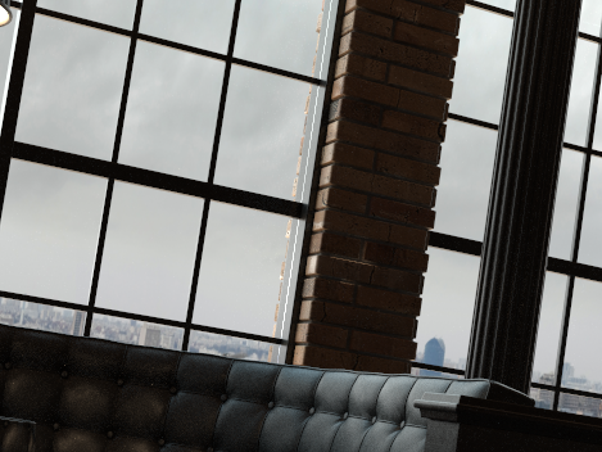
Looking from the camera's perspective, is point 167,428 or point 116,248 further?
point 116,248

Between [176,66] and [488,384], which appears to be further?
[176,66]

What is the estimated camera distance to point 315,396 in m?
3.37

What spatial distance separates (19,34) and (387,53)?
1.43 meters

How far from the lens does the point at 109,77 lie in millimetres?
4416

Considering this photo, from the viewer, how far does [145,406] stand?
11.9ft

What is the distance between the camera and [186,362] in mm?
3664

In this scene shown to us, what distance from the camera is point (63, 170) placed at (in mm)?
4312

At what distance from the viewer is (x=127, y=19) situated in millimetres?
4463

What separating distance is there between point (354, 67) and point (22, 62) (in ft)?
4.22

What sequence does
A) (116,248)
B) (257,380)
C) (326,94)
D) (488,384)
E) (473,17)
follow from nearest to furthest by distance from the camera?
(488,384) < (257,380) < (116,248) < (326,94) < (473,17)

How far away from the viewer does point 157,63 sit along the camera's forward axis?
449cm

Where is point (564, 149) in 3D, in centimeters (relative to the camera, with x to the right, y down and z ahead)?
(117, -33, 515)

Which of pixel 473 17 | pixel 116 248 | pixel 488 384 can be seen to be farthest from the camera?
pixel 473 17

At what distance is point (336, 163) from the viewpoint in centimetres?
453

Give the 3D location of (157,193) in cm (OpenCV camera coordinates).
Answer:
(-56, -13, 444)

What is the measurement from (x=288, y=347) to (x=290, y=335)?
5 centimetres

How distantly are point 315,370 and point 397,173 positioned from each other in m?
1.37

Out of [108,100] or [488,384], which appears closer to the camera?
[488,384]

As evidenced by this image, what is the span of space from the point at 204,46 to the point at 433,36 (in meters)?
0.93

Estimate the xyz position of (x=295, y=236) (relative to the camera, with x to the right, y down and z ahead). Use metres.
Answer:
(-0.02, 0.05, 4.64)

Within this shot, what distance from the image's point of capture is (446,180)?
4915mm

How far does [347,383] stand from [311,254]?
53.1 inches
